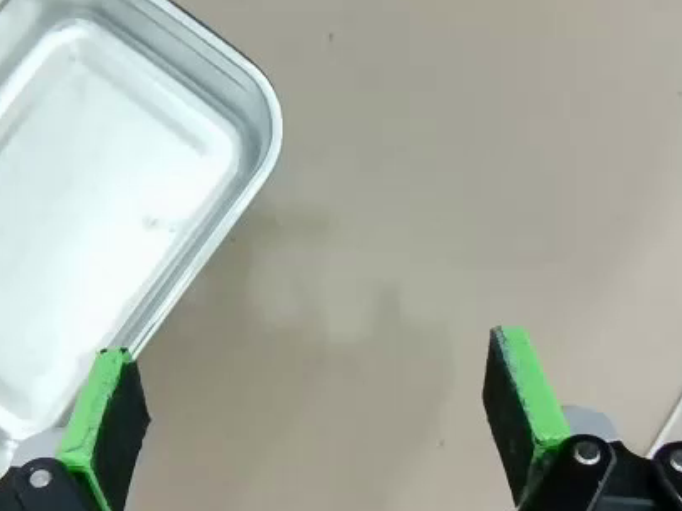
[request] From where this photo was taken, how far away is the spot at (417, 381), in inches?
[reply] ~10.3 in
[request] What's the depth to the spot at (117, 112), in inches?
[reply] ~9.3 in
[request] What's the distance to the spot at (356, 324) from the camera position, in inches?
[reply] ~10.1 in
[request] the spot at (320, 241) further than 20 in from cam
Reply YES or NO.
[reply] NO
[request] distance the spot at (537, 239) and the spot at (417, 381)
Use inches.
[reply] ~3.4 in
[request] For the log: distance between the spot at (157, 194) and the spot at (218, 356), in inches?
[reply] ~2.8 in
[request] What is the distance between the camera and the spot at (157, 194), in inches?
[reply] ~9.4 in
[request] How far does the spot at (218, 356) lie from the point of view of this shot, in inches?
[reply] ~9.6 in
